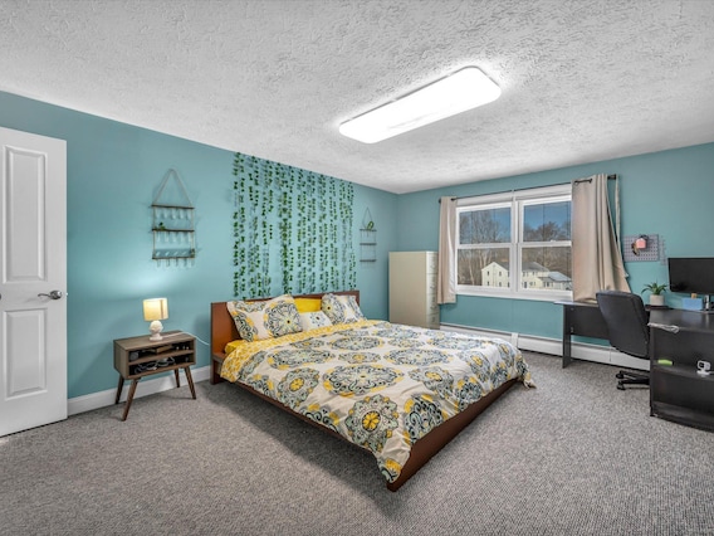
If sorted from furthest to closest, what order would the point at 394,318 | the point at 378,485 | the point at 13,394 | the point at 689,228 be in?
the point at 394,318 → the point at 689,228 → the point at 13,394 → the point at 378,485

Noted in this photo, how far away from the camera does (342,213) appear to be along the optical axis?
4875 mm

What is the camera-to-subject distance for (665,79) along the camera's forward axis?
223 cm

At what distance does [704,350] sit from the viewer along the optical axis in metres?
2.86

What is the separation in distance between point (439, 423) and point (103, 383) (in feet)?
9.11

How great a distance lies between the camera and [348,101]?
98.6 inches

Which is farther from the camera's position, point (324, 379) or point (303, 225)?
point (303, 225)

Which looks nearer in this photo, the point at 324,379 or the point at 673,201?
the point at 324,379

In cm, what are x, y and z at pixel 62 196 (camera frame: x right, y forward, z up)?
(-226, 248, 54)

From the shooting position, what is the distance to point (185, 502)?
5.58 ft

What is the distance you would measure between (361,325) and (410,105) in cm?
249

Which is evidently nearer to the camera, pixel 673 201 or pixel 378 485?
pixel 378 485

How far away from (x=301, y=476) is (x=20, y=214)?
8.76ft

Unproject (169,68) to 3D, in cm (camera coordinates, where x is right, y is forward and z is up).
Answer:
(-118, 206, 125)

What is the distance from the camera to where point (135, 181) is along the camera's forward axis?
9.73 feet

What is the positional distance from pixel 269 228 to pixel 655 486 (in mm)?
3806

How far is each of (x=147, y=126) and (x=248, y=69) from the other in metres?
1.50

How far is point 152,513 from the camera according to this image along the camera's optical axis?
5.31 ft

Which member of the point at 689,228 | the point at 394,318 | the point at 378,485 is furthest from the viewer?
the point at 394,318

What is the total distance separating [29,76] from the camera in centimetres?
214

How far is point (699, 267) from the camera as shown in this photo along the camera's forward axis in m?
3.26

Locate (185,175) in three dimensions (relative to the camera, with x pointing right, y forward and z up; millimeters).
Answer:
(-1723, 3282, 928)

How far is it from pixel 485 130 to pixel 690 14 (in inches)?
58.5
